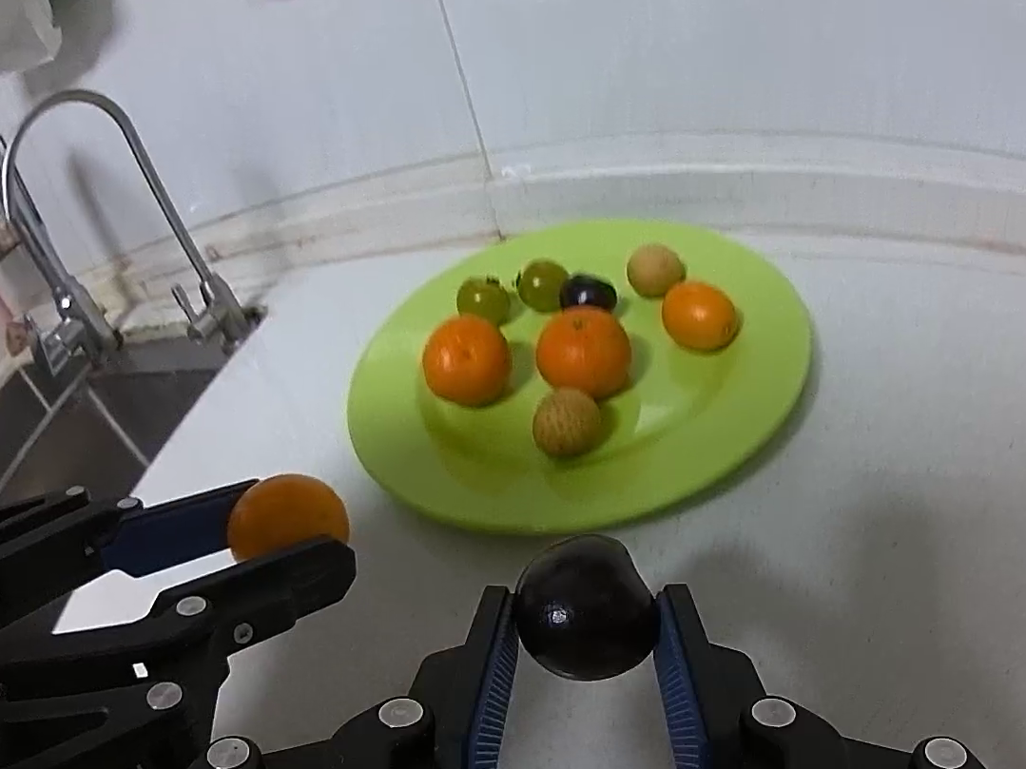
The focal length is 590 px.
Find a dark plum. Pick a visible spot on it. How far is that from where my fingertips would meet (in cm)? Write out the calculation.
Where the fingertips would meet: at (589, 604), depth ≈ 12.9 cm
Dark plum: at (586, 607), depth ≈ 10.3 cm
Ahead = object depth - fingertip depth = 10.3 - 12.9 = -2.6 cm
Right of the fingertips ≈ -0.1 cm
Down from the fingertips ≈ -0.7 cm
Total distance = sqrt(ahead^2 + right^2 + down^2) = sqrt((-2.6)^2 + (-0.1)^2 + (-0.7)^2) = 2.7 cm
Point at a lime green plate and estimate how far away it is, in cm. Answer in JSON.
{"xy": [766, 399], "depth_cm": 21.9}
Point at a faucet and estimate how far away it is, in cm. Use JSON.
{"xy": [172, 219], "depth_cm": 32.9}
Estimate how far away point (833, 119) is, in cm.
28.4
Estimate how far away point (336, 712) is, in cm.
17.9
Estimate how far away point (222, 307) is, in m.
0.386
